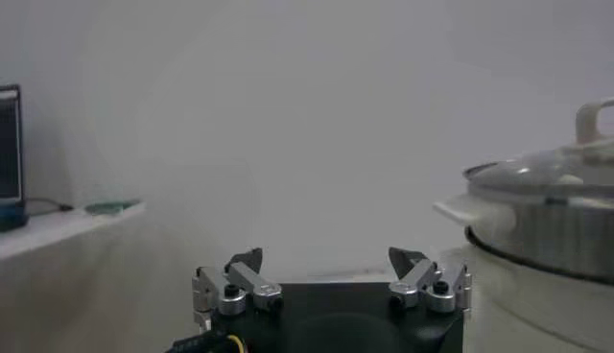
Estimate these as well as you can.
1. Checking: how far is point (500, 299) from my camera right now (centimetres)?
Point (500, 299) sits about 30cm away.
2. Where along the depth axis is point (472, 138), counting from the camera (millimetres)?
Estimated at 629mm.
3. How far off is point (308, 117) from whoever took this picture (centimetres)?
About 65cm.
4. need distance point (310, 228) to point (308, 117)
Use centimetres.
Straight line: 23cm.
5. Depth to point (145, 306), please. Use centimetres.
Maybe 70cm.
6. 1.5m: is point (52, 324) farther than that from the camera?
No.
